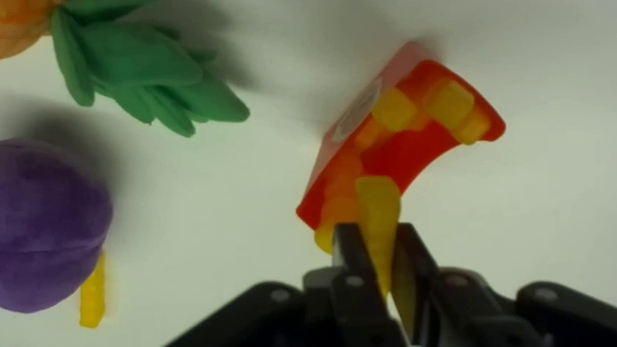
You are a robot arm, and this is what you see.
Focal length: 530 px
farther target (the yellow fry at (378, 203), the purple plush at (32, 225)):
The purple plush
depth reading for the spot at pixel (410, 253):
14.8 centimeters
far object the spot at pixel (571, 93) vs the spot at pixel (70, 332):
The spot at pixel (70, 332)
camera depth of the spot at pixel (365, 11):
22.4 centimeters
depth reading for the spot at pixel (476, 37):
22.8 centimeters
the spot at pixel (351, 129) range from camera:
20.2 centimeters
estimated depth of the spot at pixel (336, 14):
22.5 centimeters
